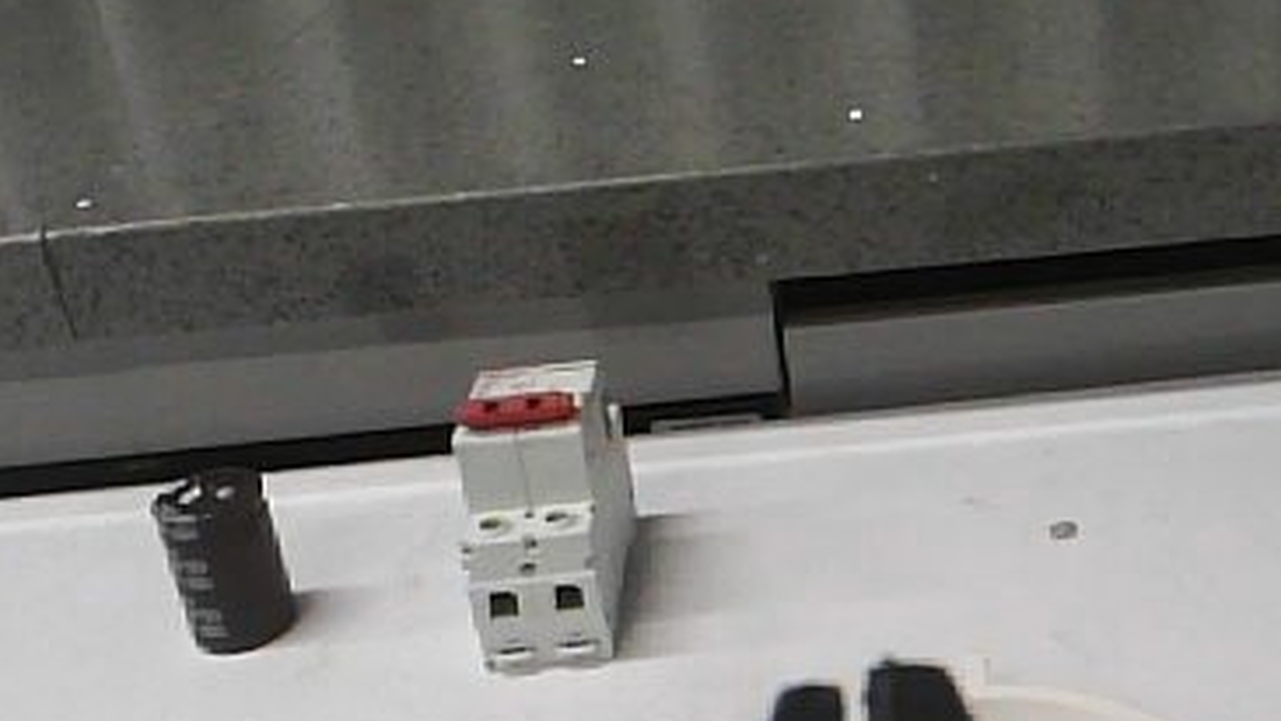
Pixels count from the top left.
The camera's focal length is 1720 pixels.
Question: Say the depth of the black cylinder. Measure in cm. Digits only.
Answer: 48.9

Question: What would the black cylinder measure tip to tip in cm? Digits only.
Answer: 5.3

